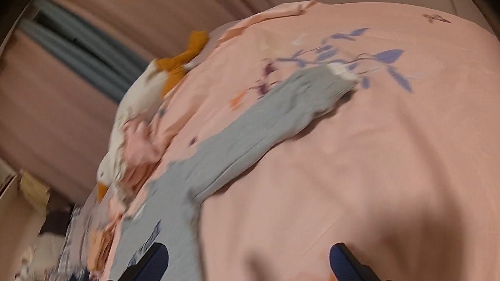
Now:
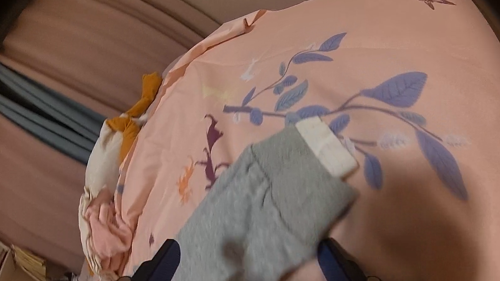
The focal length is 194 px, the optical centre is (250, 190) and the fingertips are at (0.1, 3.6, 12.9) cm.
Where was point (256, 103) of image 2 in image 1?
[302, 57]
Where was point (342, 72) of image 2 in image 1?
[359, 46]
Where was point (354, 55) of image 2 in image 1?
[368, 40]
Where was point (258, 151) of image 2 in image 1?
[303, 74]
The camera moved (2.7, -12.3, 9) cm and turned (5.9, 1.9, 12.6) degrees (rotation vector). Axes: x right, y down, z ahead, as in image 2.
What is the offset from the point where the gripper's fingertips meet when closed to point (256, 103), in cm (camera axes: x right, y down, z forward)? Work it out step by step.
Same point in image 1: (302, 57)
Lens distortion: too large to triangulate
Depth ≈ 23.1 cm
Right of the camera ≈ 0.7 cm
Down from the camera ≈ -11.1 cm
From the fingertips = (right, down, depth) - fingertips = (0.7, -11.1, 23.1) - (0.1, 3.6, 12.9) = (0.6, -14.7, 10.2) cm
If I closed now, would that point be between the fingertips? no
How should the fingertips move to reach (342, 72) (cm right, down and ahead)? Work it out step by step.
Same point in image 1: (359, 46)
Lens distortion: too large to triangulate
Depth ≈ 14.2 cm
Right of the camera ≈ 8.6 cm
Down from the camera ≈ -11.0 cm
From the fingertips = (right, down, depth) - fingertips = (8.6, -11.0, 14.2) - (0.1, 3.6, 12.9) = (8.5, -14.6, 1.3) cm
If I closed now, would that point be between the fingertips? no
